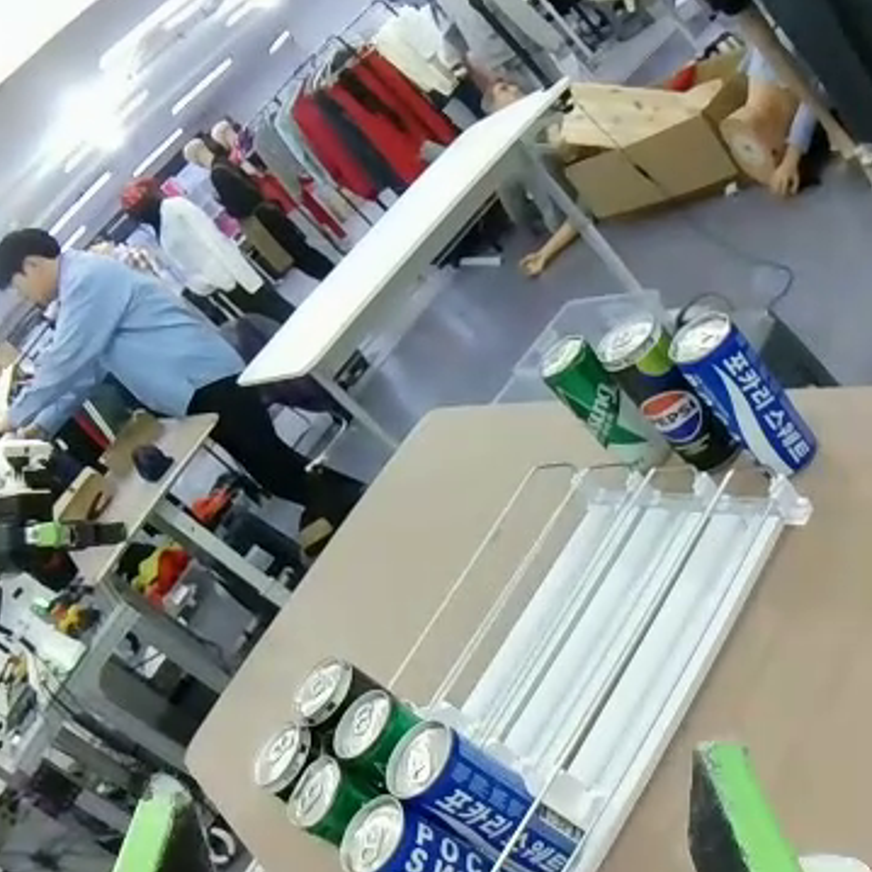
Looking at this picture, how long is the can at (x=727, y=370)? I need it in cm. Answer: 13.5 centimeters
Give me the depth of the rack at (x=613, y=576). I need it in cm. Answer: 71.1 centimeters
